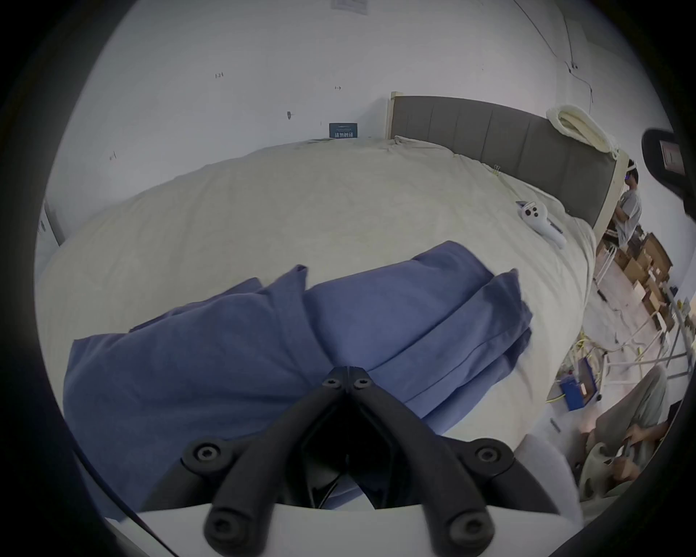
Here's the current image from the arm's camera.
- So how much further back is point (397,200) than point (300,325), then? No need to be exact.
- 0.21m
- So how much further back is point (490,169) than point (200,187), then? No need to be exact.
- 0.12m
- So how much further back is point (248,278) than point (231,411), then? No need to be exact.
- 0.10m
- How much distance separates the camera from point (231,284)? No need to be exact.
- 0.18m
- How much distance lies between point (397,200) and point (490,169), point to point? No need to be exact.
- 0.52m
